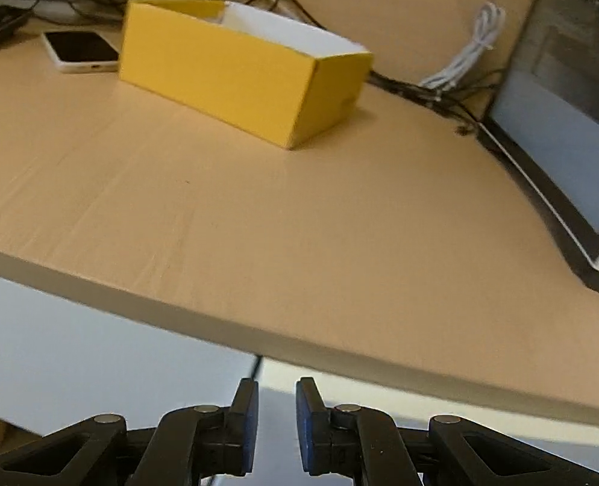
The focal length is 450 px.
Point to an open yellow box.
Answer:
(237, 68)

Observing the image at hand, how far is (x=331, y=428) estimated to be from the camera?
0.333ft

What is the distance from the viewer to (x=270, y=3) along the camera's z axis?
23.42 inches

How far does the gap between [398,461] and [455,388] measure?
0.465ft

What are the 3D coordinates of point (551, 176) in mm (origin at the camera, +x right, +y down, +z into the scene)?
(259, -74, 412)

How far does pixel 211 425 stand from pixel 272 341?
0.093 meters

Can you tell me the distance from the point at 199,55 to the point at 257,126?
0.257 feet

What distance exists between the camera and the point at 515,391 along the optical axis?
0.207m

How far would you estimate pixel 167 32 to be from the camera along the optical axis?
1.115 ft

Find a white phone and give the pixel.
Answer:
(81,50)

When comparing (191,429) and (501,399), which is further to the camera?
(501,399)

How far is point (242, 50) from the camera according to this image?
32.9cm

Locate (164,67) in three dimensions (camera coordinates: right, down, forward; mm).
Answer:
(-114, -154, 357)

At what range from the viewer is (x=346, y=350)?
193mm

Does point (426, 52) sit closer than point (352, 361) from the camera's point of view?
No

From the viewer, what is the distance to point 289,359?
19.1cm

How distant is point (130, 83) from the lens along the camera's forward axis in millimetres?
375

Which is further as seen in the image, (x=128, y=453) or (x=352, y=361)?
(x=352, y=361)

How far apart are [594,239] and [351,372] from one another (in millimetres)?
270
